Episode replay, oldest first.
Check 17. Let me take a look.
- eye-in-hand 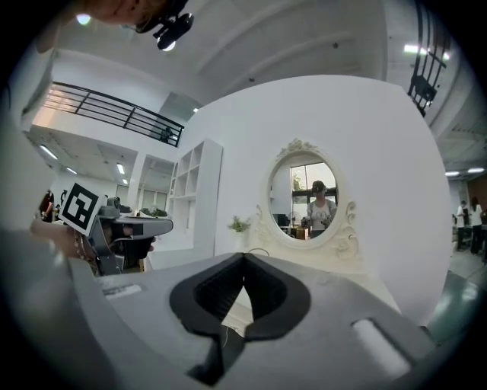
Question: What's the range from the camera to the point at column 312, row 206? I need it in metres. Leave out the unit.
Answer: 0.65

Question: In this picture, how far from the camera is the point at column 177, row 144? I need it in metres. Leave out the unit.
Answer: 3.23

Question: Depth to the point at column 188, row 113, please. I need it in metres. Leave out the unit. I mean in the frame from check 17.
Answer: 4.12

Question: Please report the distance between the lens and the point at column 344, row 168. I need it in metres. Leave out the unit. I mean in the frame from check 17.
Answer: 0.52

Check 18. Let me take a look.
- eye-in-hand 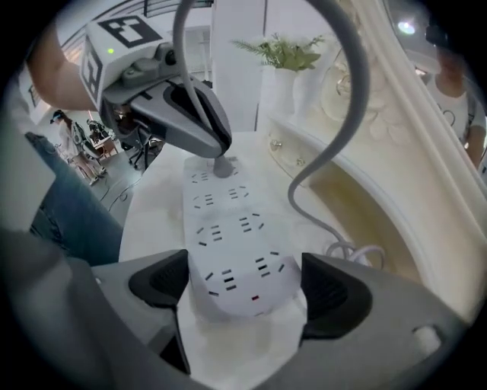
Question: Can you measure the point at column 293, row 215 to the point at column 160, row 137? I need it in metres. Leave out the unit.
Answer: 0.19

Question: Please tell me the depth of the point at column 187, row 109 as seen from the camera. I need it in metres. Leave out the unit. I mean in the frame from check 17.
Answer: 4.04

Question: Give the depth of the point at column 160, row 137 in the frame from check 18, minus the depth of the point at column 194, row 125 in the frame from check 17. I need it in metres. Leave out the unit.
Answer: -2.35

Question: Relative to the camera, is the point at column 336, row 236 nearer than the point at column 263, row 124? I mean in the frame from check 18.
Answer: yep

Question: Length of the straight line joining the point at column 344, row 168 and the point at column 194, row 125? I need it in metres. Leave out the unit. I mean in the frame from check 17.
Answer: 3.04

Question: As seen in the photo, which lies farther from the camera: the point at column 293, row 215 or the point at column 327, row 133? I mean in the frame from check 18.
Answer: point at column 327, row 133

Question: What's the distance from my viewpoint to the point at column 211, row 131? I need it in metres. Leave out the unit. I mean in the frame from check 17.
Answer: 1.70

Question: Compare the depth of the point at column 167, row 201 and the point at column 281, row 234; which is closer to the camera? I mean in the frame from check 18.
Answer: point at column 281, row 234

